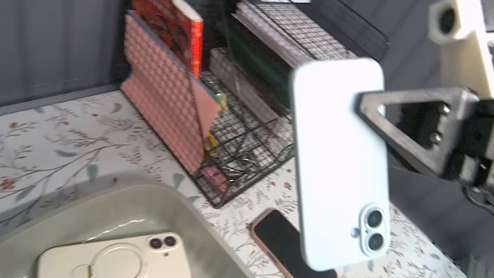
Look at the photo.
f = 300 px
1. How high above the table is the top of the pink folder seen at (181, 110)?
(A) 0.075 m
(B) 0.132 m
B
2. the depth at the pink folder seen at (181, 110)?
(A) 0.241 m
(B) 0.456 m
B
